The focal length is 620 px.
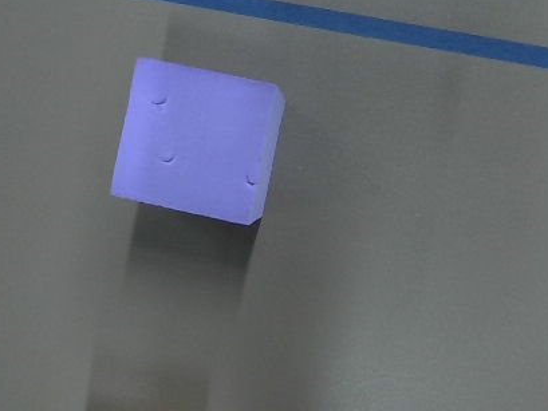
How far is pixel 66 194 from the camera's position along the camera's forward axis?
325mm

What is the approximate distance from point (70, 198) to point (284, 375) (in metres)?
0.145

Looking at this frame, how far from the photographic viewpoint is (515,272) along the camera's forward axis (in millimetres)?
311

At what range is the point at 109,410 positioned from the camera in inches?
12.99

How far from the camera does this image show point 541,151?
12.08 inches

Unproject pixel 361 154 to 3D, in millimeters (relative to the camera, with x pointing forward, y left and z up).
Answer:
(313, -44, 26)

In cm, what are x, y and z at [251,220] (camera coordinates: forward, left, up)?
(26.1, 1.0, -0.6)

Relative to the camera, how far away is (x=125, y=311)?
0.326 meters

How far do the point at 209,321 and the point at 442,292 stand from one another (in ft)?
0.394

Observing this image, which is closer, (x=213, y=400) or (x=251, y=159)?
(x=251, y=159)

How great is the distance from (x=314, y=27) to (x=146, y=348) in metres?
0.188

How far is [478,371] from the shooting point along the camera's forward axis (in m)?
0.315

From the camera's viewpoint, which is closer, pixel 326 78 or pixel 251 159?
pixel 251 159

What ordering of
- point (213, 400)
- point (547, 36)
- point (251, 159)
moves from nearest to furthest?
point (251, 159) < point (547, 36) < point (213, 400)

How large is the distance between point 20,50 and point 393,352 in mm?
250

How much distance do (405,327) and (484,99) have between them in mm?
121

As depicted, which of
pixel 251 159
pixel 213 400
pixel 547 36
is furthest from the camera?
pixel 213 400

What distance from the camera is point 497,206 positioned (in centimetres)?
31.0

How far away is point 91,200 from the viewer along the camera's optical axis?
0.325 metres

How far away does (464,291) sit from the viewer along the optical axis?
1.028 feet

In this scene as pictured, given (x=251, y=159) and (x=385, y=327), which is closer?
(x=251, y=159)

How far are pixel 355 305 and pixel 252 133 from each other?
0.373 ft

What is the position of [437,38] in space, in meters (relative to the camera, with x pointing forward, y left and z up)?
(0.307, -0.082, 0.084)
